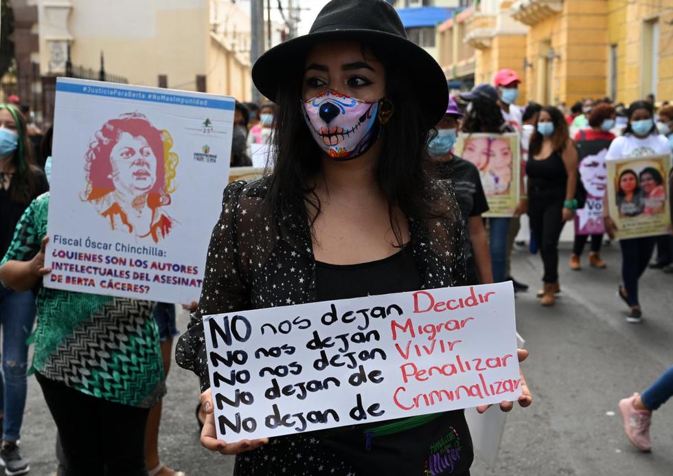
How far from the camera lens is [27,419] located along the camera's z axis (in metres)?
5.47

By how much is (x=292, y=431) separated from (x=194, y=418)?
364 cm

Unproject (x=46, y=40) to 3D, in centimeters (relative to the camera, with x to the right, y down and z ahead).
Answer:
(-975, -663, 2897)

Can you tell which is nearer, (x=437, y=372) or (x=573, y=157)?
(x=437, y=372)

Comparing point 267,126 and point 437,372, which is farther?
point 267,126

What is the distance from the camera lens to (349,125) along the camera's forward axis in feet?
7.55

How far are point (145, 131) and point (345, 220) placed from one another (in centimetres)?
136

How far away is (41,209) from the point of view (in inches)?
137

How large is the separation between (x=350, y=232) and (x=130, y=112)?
143 centimetres

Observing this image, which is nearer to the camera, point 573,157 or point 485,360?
point 485,360

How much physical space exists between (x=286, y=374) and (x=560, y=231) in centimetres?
679

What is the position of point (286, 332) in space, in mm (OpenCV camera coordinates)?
(-120, 227, 2076)

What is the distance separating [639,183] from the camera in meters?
7.50

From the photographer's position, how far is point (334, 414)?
207 cm

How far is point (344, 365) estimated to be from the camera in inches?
83.0

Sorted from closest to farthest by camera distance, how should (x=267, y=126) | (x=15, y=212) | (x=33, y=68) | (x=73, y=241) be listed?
(x=73, y=241)
(x=15, y=212)
(x=267, y=126)
(x=33, y=68)

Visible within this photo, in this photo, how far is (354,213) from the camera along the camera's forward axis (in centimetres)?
233

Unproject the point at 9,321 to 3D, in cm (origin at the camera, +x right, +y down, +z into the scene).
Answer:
(-179, 46, 472)

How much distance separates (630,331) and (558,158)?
1.86 meters

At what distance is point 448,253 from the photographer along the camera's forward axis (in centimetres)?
236

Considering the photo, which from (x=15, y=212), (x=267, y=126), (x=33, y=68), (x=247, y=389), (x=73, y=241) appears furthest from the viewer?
(x=33, y=68)

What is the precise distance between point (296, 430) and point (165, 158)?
165 cm

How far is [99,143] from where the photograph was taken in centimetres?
332
